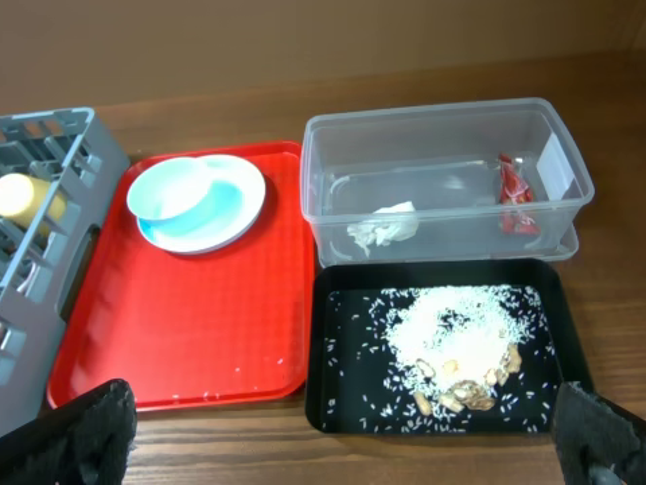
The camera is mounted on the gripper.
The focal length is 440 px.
Question: Estimate the camera's range to the surface at (537, 78). Use cm.
Answer: 73 cm

Question: The surface at (168, 439) or the surface at (84, 210): which one is farther away from the camera?
Answer: the surface at (84, 210)

Question: Less than 100 cm from the camera: is that where the surface at (127, 127) is?
Answer: yes

Question: Compute the norm of the vector from the surface at (156, 198) to the surface at (537, 78). Use cm.
Answer: 65 cm

